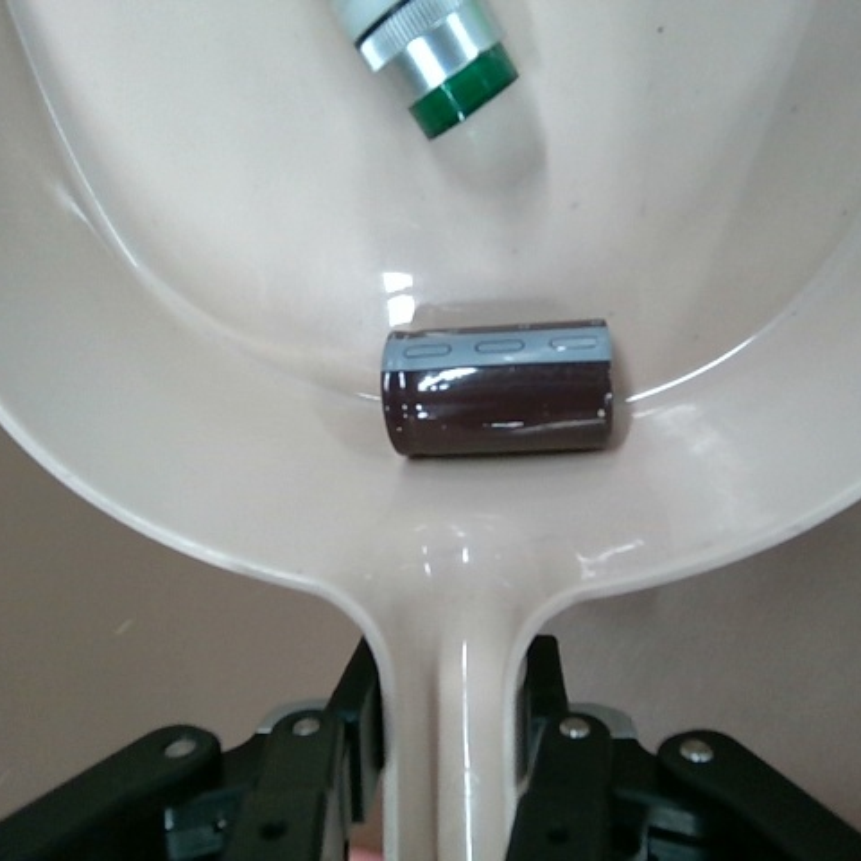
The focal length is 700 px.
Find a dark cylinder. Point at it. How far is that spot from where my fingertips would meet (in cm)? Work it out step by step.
Where the fingertips would meet: at (457, 701), depth ~ 16.4 cm
Dark cylinder: at (504, 390), depth ~ 16.5 cm
Ahead = object depth - fingertip depth = 16.5 - 16.4 = 0.1 cm
Right of the fingertips ~ 1.1 cm
Down from the fingertips ~ -7.4 cm
Distance = sqrt(ahead**2 + right**2 + down**2) = sqrt(0.1**2 + 1.1**2 + (-7.4)**2) = 7.5 cm
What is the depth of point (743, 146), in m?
0.149
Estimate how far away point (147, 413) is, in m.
0.149
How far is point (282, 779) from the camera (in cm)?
9.8
